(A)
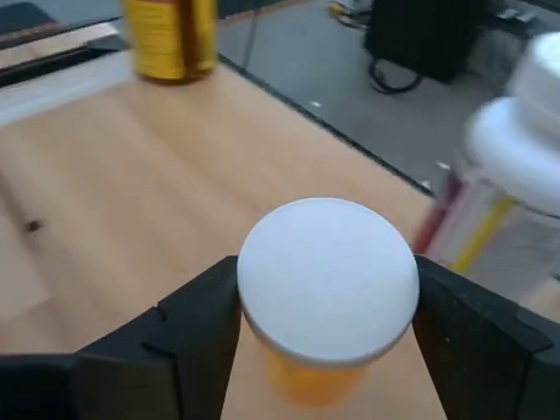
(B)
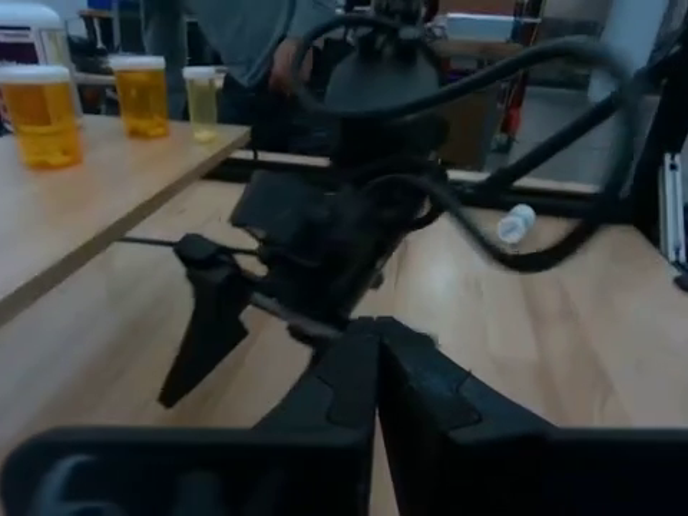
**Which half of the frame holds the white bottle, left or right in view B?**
left

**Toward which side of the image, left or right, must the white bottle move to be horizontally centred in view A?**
left

